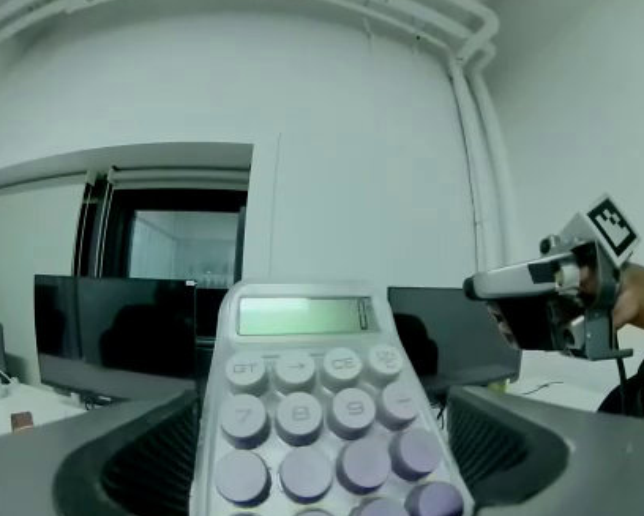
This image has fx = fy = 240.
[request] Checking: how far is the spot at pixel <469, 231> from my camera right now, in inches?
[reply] 43.5
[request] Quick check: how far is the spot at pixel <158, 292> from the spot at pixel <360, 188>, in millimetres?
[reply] 839
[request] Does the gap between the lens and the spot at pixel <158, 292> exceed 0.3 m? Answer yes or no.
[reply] Yes
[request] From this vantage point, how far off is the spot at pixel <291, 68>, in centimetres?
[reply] 105.5
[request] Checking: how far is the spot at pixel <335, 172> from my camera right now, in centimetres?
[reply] 99.6
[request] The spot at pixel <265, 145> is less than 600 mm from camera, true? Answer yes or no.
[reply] No
